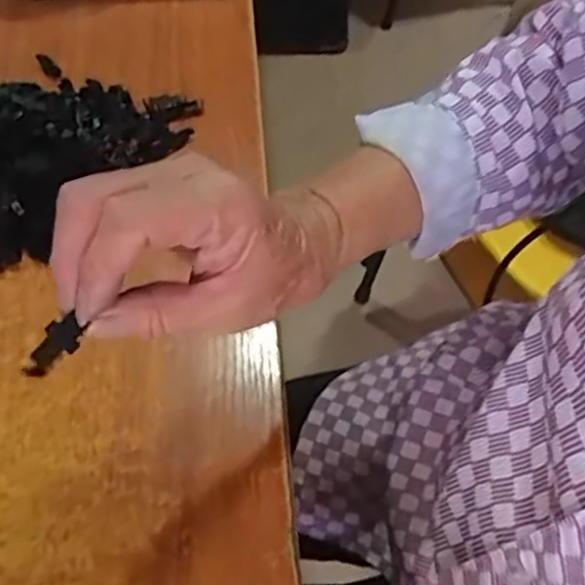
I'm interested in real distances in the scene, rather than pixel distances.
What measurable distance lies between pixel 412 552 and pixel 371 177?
0.205 m

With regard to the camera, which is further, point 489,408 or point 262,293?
point 489,408

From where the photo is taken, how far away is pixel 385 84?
1.615m

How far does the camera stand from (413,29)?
1.609 metres

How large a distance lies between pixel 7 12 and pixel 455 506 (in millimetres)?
600

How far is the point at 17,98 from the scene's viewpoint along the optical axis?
0.510 meters

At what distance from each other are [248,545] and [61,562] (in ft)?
0.308

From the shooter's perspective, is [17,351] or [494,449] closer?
[494,449]

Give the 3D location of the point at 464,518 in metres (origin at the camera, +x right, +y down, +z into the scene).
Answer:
(0.080, 0.106, 0.345)

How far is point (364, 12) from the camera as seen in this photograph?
1539mm

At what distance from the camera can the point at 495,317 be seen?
483mm

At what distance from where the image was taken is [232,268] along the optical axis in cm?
27.2

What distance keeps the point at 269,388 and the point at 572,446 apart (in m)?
0.173

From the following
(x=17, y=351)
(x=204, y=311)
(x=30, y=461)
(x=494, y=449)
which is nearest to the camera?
(x=204, y=311)

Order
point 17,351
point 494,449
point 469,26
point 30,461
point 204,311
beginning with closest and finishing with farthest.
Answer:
1. point 204,311
2. point 494,449
3. point 30,461
4. point 17,351
5. point 469,26

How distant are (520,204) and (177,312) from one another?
0.212 metres

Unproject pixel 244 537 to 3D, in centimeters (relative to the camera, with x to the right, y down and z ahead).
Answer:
(-2.5, 12.0, 35.1)

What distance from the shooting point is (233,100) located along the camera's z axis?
65.7cm

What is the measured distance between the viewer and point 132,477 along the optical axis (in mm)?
374

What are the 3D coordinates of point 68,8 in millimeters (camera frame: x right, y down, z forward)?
(-220, -279, 659)

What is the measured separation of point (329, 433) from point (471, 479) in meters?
0.158

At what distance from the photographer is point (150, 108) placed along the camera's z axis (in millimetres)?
559
